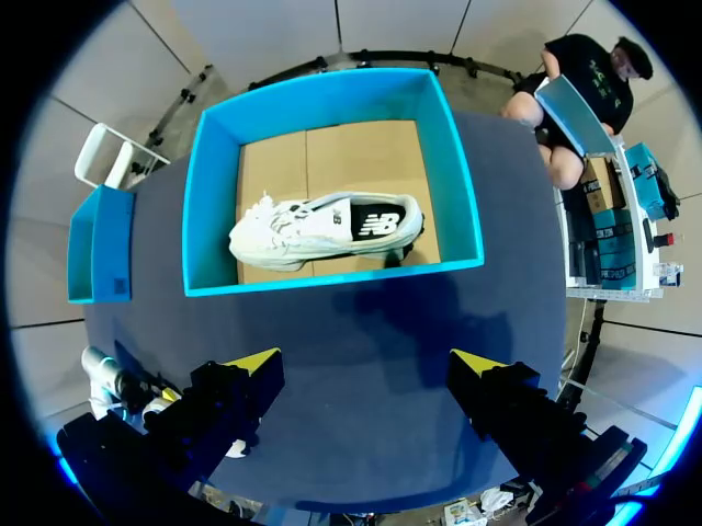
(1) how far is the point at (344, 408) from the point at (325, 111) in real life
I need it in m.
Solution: Approx. 0.531 m.
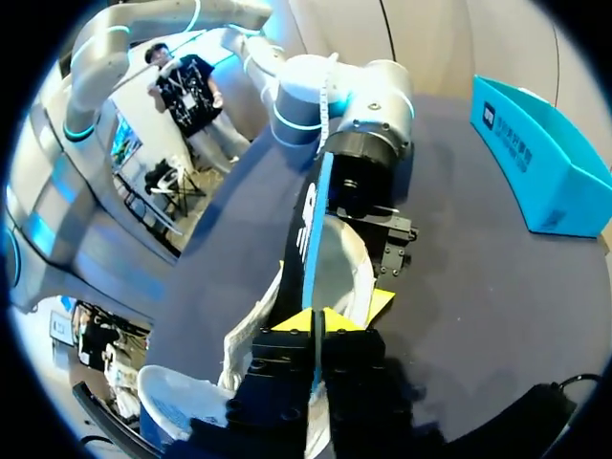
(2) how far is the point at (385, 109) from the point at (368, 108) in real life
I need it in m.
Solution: Approx. 0.021 m.
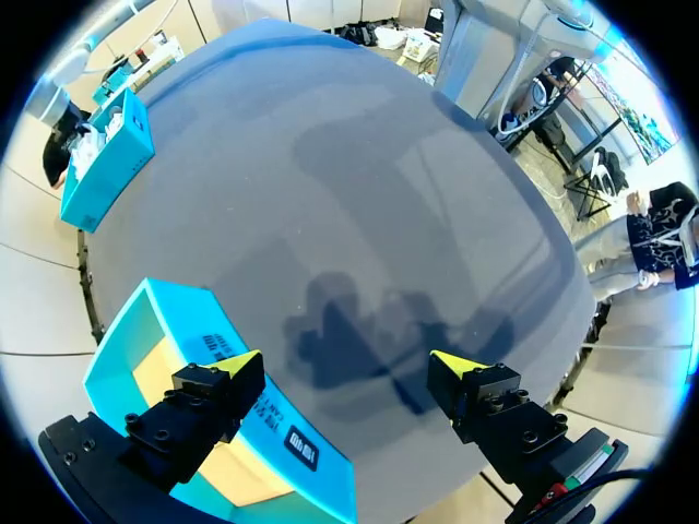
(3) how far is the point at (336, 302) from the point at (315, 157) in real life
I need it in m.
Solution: Approx. 0.245 m.
